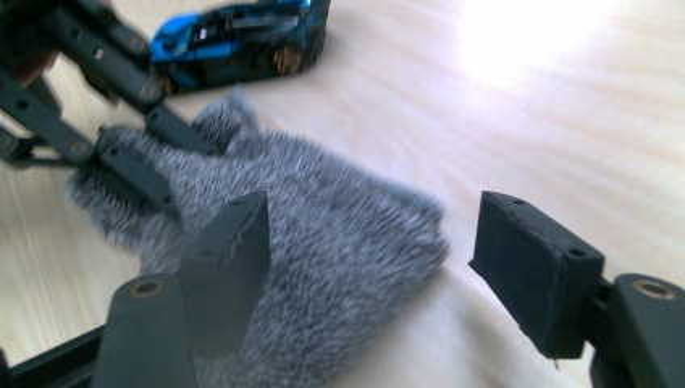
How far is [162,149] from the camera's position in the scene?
14.8 cm

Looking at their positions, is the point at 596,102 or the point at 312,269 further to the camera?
the point at 596,102

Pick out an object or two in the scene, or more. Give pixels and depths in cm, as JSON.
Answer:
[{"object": "blue toy car", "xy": [241, 41], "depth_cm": 21.3}, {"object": "cloth", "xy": [323, 235], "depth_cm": 11.5}]

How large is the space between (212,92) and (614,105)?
8.90 inches

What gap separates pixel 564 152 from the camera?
0.152 meters

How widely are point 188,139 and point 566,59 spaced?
7.74 inches

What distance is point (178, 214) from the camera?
127 mm

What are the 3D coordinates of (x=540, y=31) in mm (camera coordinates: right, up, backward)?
(117, 95, -205)

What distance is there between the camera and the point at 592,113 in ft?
0.530

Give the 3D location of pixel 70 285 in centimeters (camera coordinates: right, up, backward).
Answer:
(-12.6, -4.3, -16.2)

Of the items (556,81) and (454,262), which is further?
(556,81)

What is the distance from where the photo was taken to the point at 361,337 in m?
0.099

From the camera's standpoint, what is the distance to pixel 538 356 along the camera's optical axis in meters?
0.109

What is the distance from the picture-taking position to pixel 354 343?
3.87 inches

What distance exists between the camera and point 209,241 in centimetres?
6.9

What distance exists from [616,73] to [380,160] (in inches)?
4.96

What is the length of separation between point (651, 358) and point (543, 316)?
23mm

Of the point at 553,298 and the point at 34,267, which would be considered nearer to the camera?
the point at 553,298
